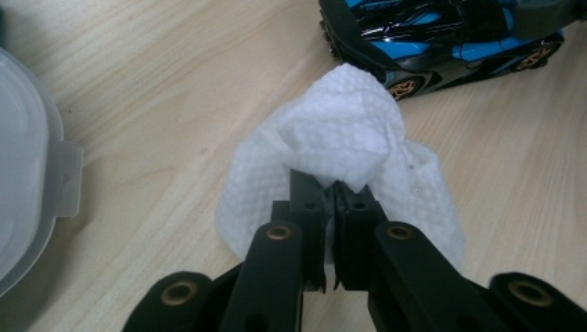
distance camera the spot at pixel (443, 29)
Measure in cm. Answer: Around 14.1 cm.
Q: distance between the spot at pixel (11, 186) and the crumpled white wipe at pixel (346, 147) (cm)? Answer: It's about 10.4 cm.
Any idea how far the spot at pixel (443, 29) is from the spot at pixel (18, 100) (cm)? Answer: It comes to 17.3 cm.
Could you estimate how far the crumpled white wipe at pixel (346, 147) is from the camera (cm)? Answer: Its depth is about 8.3 cm.
What distance is the spot at pixel (103, 165) from the camera at (cm)? Answer: Maybe 12.1 cm.
Find the distance between the spot at pixel (303, 75) and the camera. Measure in cm. Answer: 15.3 cm or so.
Tell me the distance from the viewpoint to the spot at pixel (11, 186). Measure in cm. Answer: 9.3 cm, roughly.
